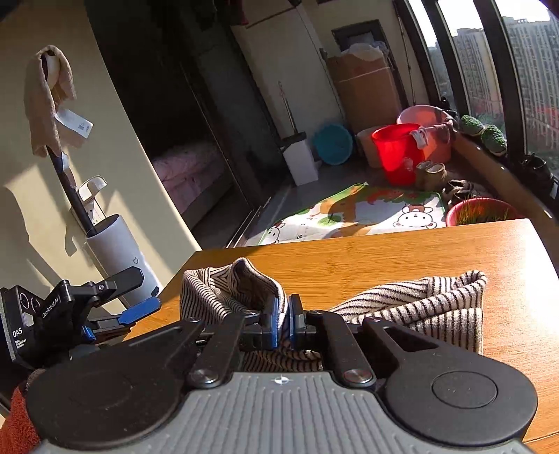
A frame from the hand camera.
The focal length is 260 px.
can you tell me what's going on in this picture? a black gripper is held over a wooden table with a striped cloth bunched up on it, and there are buckets, a cartoon-print mat and windows in the room behind.
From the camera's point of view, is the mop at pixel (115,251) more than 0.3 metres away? yes
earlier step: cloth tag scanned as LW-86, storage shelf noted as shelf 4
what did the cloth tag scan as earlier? the cloth tag scanned as LW-86.
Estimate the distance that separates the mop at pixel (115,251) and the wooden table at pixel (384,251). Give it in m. 0.53 metres
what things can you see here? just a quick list striped cloth, wooden table, black gripper, red bucket, cartoon mat, cacti, windows
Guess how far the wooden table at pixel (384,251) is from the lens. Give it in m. 0.31 metres
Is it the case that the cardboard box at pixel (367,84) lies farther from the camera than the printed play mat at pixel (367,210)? yes
